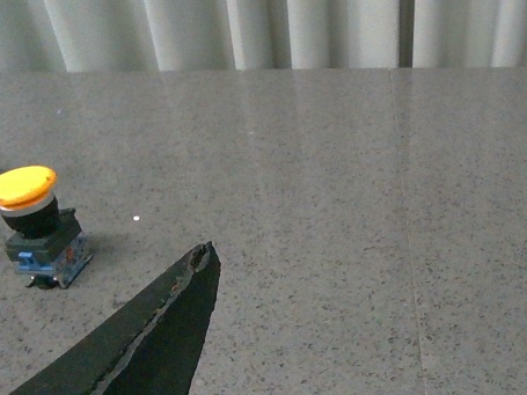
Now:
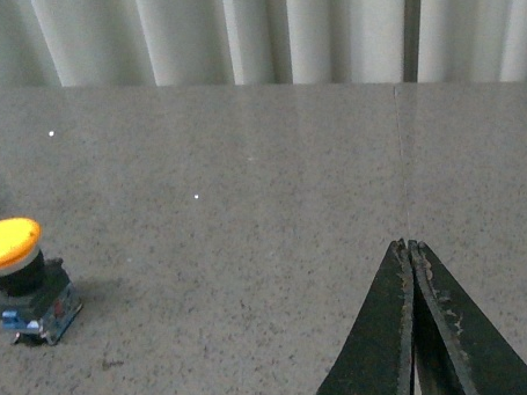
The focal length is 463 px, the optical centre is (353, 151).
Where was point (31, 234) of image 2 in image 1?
[48, 179]
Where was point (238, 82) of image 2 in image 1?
[238, 68]
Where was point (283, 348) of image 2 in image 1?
[282, 289]
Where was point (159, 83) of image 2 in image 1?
[162, 69]
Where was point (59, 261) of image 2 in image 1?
[72, 210]
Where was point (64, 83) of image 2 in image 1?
[70, 69]
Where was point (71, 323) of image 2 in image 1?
[82, 270]
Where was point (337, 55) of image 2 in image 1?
[335, 42]
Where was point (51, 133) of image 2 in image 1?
[58, 112]
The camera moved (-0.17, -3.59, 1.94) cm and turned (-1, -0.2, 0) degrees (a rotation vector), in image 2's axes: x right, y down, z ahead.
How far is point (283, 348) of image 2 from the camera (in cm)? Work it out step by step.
In image 1: (282, 289)
Lens distortion: small
Without the rotation = (282, 289) rotated by (1, 0.2, 0) degrees = (284, 280)
Shift in y = 280 - 348 = -68 px
Pixels from centre = 280 - 151 = 129 px
Depth = (focal length * move down - pixels from centre * move ahead) / shift = (463 * (-3.59) - 129 * 1.94) / (-68) = (-1662.17 - 250.26) / (-68) = -1912.43 / (-68) = 28.1 cm
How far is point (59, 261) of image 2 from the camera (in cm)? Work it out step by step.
In image 1: (72, 210)
Lens distortion: small
Without the rotation = (72, 210) rotated by (1, 0.2, 0) degrees = (75, 202)
Shift in y = 202 - 261 = -59 px
Pixels from centre = 202 - 151 = 51 px
Depth = (focal length * move down - pixels from centre * move ahead) / shift = (463 * (-3.59) - 51 * 1.94) / (-59) = (-1662.17 - 98.94) / (-59) = -1761.11 / (-59) = 29.8 cm
